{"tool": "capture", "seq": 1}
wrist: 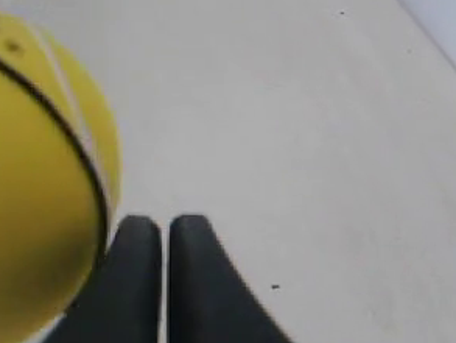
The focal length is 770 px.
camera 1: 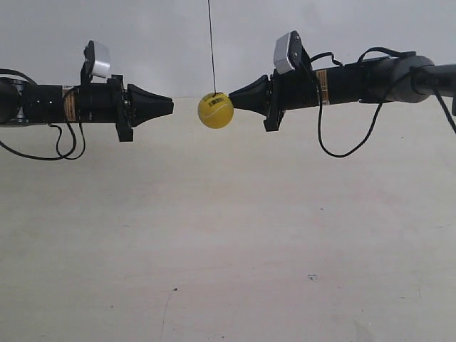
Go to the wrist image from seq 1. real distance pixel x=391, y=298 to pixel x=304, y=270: 3 centimeters
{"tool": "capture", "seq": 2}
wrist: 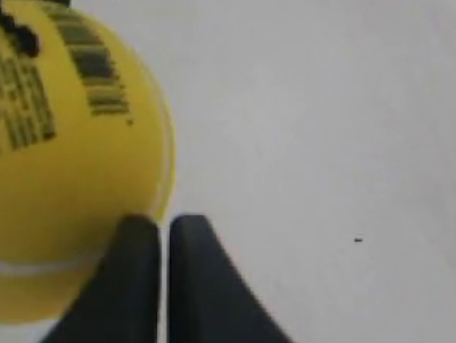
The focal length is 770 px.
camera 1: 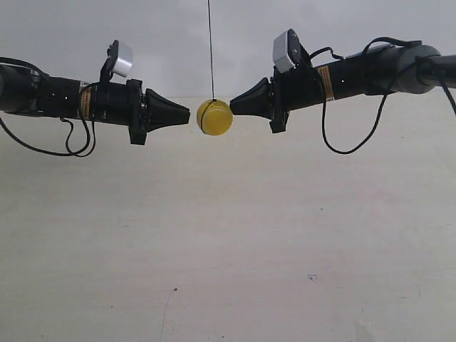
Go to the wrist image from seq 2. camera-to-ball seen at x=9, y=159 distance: 11 centimeters
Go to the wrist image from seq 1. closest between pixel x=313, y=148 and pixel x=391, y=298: pixel x=391, y=298
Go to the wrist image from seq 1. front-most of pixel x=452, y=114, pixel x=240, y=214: pixel x=240, y=214
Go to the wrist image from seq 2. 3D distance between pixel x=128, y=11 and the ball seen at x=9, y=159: 28 centimeters
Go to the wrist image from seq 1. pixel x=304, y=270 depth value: 29 centimeters
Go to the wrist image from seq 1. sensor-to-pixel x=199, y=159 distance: 33 centimeters
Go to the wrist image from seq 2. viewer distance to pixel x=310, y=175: 31 centimeters
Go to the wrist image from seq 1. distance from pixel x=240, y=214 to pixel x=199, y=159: 3 centimeters
